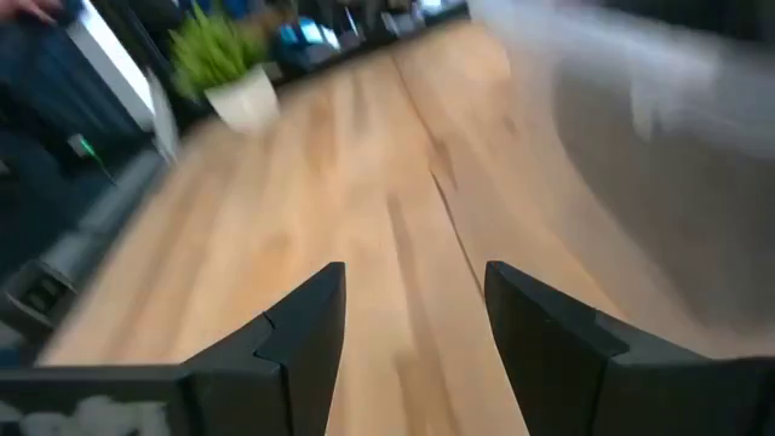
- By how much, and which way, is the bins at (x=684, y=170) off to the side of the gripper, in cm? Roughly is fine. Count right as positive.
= +19
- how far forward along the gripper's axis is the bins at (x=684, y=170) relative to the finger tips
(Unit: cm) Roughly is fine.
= 16
